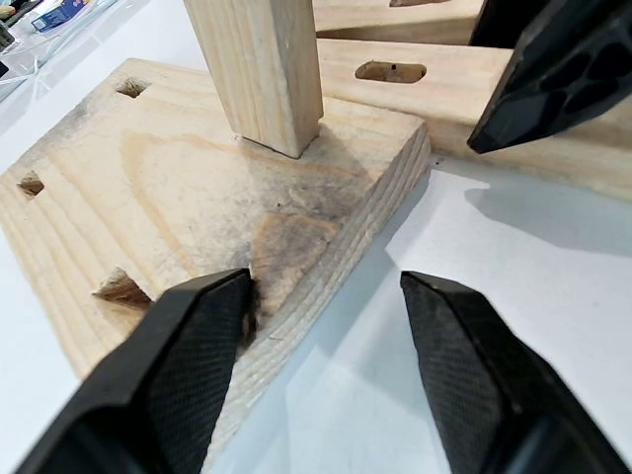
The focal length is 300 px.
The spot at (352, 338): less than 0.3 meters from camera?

Yes.

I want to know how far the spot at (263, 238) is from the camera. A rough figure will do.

Somewhere near 0.10 meters.

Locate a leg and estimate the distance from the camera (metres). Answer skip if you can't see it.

(263, 70), 0.10 meters

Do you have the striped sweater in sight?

No.

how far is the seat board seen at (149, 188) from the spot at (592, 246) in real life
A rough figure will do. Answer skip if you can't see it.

Close to 0.17 meters.

